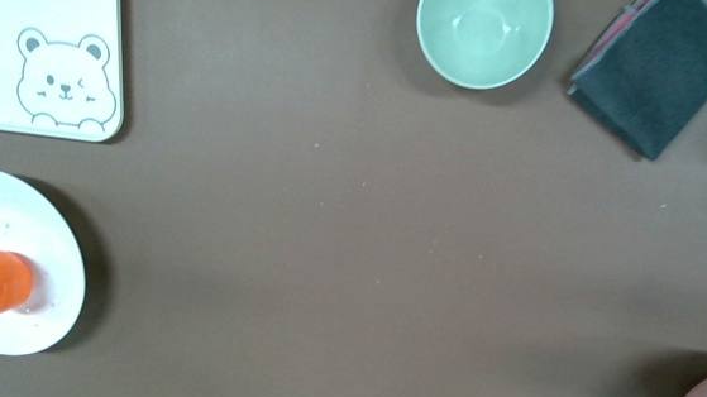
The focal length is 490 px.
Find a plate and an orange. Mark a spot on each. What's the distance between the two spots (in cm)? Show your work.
Plate: at (28, 225), depth ~ 58.0 cm
Orange: at (10, 274), depth ~ 56.3 cm
Gap across the image ~ 5.9 cm
Depth gap = 58.0 - 56.3 = 1.7 cm
Total distance = sqrt(gap across the image**2 + depth gap**2) = sqrt(5.9**2 + 1.7**2) = 6.1 cm
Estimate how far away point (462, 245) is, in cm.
54.3
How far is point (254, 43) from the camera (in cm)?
51.4
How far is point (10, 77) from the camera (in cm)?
54.3
